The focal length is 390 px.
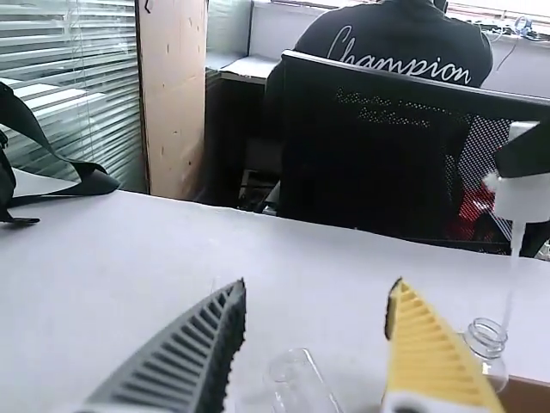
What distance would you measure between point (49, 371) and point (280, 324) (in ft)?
0.649

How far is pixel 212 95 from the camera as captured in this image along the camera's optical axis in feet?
6.333

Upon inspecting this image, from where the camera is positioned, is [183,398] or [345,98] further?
[345,98]

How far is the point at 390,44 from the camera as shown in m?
0.874

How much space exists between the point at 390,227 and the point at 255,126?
5.185 ft

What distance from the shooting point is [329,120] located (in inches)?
24.80

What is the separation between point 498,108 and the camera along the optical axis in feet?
1.838

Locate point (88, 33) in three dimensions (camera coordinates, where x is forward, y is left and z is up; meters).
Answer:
(0.979, 0.473, 0.439)

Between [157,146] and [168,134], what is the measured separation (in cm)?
8.6

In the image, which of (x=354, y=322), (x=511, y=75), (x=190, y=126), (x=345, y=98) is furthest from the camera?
(x=511, y=75)

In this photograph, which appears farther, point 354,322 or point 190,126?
point 190,126

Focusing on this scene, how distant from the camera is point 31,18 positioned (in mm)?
804

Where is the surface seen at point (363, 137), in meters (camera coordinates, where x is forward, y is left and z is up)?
(0.636, -0.143, 0.116)

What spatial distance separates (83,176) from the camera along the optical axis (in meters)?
0.601

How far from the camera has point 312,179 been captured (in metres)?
0.709

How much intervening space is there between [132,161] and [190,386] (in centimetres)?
130.5

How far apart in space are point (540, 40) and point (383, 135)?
7.416ft

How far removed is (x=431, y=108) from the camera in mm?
581

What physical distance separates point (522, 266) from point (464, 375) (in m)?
0.524

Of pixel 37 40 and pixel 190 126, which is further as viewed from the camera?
pixel 190 126

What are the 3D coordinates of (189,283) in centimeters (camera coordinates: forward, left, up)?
(42.1, 9.4, -8.2)

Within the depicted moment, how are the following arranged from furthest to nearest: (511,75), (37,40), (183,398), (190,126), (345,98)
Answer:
(511,75) > (190,126) > (37,40) > (345,98) > (183,398)

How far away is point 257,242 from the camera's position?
50.9 centimetres
